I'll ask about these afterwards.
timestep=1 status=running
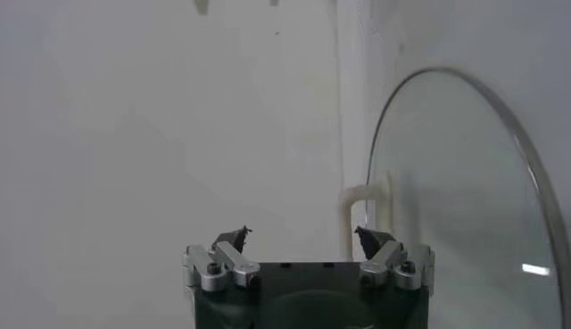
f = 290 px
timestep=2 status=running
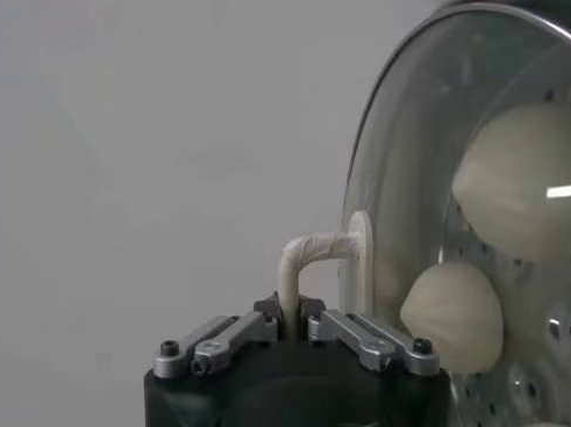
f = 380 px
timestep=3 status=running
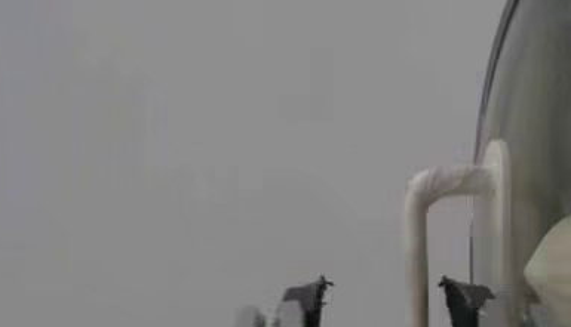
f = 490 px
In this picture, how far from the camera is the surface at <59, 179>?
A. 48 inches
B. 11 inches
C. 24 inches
C.
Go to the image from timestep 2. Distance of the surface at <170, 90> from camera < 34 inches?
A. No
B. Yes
B.
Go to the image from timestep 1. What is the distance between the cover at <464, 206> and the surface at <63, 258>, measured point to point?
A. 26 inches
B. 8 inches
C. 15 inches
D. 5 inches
A.
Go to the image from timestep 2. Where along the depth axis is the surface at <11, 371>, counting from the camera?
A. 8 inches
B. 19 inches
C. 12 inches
B.
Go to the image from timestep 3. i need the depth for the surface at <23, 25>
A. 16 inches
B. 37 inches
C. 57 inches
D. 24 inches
D.
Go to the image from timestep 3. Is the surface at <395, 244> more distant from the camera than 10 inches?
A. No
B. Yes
B.
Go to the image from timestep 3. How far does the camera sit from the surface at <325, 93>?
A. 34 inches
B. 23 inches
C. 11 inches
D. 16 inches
B.
